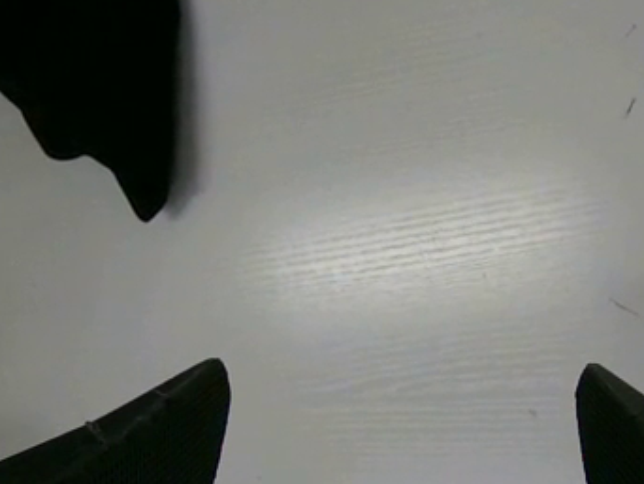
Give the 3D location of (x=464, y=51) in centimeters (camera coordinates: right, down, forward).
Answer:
(7.4, -9.9, 38.2)

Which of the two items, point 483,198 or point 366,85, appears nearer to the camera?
point 483,198

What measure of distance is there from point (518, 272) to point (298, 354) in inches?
5.49

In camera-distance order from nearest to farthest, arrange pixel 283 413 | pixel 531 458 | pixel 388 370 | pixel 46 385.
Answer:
pixel 531 458, pixel 388 370, pixel 283 413, pixel 46 385

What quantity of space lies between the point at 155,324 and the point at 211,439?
347mm

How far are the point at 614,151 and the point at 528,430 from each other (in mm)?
148

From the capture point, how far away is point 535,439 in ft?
1.207

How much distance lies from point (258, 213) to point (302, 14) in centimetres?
11.5

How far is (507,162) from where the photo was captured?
37.2 cm

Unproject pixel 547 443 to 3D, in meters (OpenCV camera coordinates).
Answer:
(0.116, 0.104, 0.365)

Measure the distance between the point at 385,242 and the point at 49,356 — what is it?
259 mm

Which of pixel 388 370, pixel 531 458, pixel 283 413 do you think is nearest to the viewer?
pixel 531 458

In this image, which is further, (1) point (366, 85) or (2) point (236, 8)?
(2) point (236, 8)

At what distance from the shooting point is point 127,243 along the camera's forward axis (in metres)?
0.490

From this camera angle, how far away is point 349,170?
1.360 feet

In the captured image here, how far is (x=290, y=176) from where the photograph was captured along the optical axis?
43.2 cm

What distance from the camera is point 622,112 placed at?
0.345m

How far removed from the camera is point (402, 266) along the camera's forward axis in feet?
1.317

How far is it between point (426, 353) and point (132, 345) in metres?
0.200

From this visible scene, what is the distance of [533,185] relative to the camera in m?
0.366

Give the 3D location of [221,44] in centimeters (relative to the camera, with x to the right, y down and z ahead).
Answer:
(-5.8, -11.6, 45.2)

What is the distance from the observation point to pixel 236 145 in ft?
1.474

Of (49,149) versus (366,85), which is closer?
(366,85)
